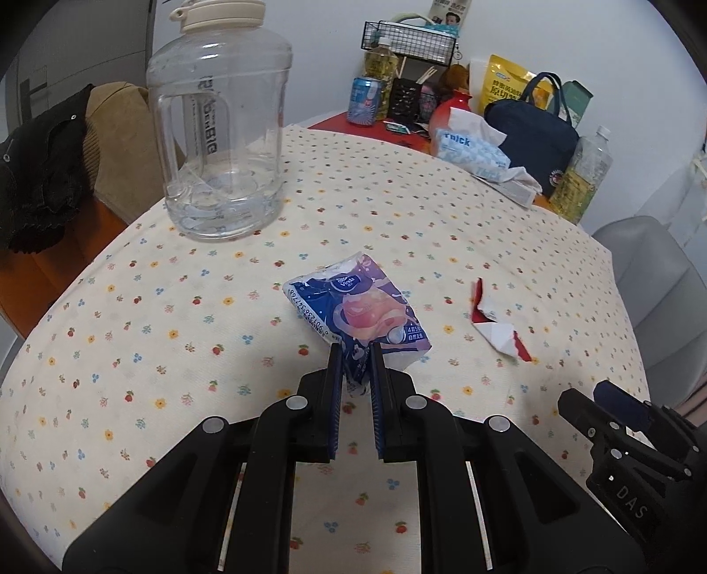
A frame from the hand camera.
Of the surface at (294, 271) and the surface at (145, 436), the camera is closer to the surface at (145, 436).
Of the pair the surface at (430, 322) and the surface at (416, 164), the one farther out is the surface at (416, 164).
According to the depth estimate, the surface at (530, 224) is 35.4 centimeters from the camera.
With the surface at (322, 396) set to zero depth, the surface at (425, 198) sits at 24.7 centimeters.
